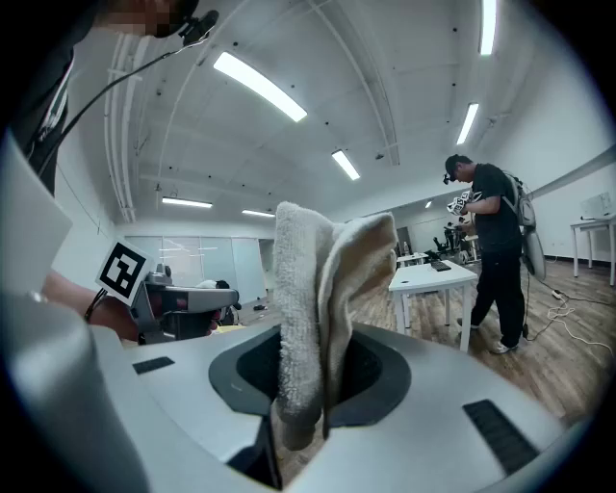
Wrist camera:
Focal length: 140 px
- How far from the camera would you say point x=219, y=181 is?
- Maybe 3.3 meters.
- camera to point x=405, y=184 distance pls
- Around 3.6 meters.
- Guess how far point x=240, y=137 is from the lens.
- Looks like 2.2 meters.
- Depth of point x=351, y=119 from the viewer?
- The camera is 2.2 meters from point x=351, y=119.
